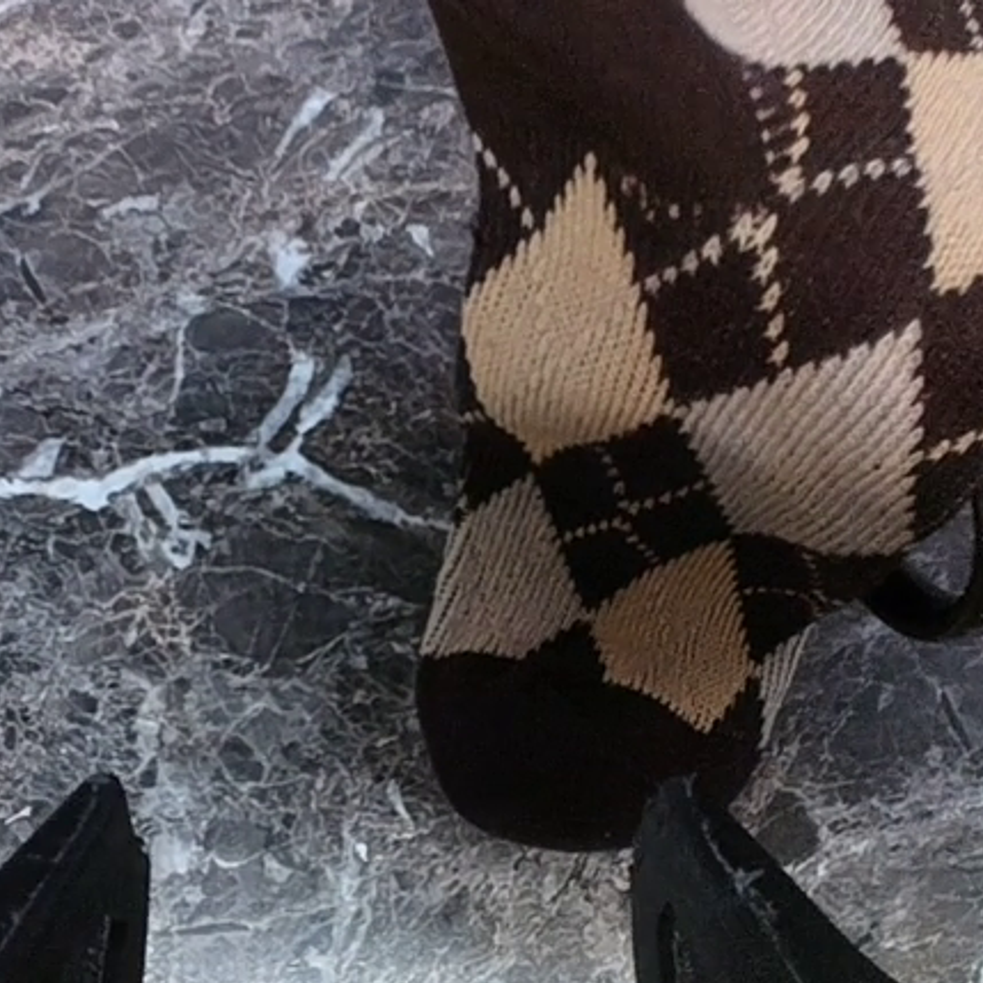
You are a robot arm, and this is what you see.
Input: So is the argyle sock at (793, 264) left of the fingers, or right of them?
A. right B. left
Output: A.
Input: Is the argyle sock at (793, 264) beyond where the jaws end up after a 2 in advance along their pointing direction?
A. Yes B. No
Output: B.
